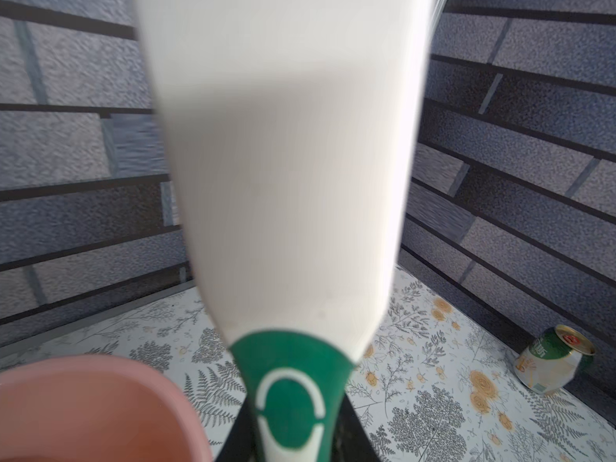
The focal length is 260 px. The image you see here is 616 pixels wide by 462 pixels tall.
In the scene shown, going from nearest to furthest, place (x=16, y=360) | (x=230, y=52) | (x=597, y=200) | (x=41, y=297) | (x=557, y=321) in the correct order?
(x=230, y=52), (x=16, y=360), (x=41, y=297), (x=597, y=200), (x=557, y=321)

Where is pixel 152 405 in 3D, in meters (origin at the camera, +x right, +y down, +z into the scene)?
(-0.124, 0.129, 0.201)

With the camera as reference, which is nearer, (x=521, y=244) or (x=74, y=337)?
(x=74, y=337)

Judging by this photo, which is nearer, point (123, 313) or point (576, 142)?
point (123, 313)

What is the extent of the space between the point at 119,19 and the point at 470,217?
28.46 inches

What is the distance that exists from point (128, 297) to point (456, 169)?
745 mm

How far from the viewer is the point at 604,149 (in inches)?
18.73

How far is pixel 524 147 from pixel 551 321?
0.34 metres

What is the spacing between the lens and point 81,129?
0.30m

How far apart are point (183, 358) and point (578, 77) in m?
0.79

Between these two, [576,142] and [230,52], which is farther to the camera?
[576,142]

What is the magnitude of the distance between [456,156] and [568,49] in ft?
0.76

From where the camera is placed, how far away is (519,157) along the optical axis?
0.56 metres

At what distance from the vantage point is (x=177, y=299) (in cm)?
46.8

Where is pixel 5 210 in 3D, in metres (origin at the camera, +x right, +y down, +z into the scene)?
(-0.358, -0.022, 0.288)

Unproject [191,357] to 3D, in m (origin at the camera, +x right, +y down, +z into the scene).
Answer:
(-0.180, 0.183, 0.397)

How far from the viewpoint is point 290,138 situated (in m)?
0.04

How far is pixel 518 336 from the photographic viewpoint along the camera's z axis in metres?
0.62

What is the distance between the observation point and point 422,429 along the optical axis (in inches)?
15.87

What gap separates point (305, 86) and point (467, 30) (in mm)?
732

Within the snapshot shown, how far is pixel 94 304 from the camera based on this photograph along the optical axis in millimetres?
422

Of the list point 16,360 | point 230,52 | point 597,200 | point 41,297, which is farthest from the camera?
point 597,200

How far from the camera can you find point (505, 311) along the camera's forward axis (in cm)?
63.7
